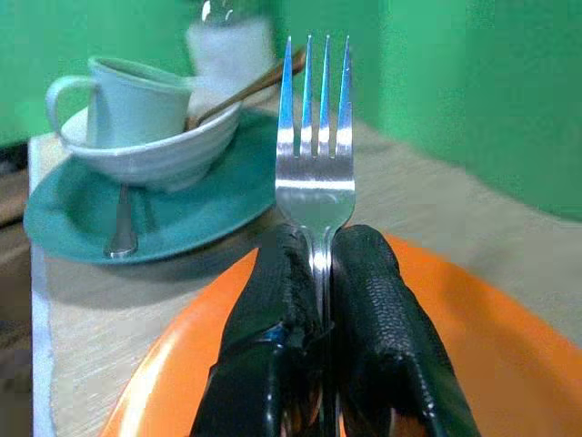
What depth would a depth sensor at the camera report for the silver fork at pixel (316, 187), in inches?
Answer: Approx. 4.5 inches
How far into the scene is the surface at (192, 317), counting from the camera, in inches?
Answer: Approx. 8.1 inches
Which lies at the greater depth: the surface at (326, 153) or the surface at (330, 365)?
Answer: The surface at (326, 153)
Quick check: how far is the silver fork at pixel (316, 187) from the surface at (330, 243), in inches?
Answer: Approx. 1.0 inches
Find the distance between the surface at (566, 303) and the camera. [inches]
Answer: Approx. 7.5 inches
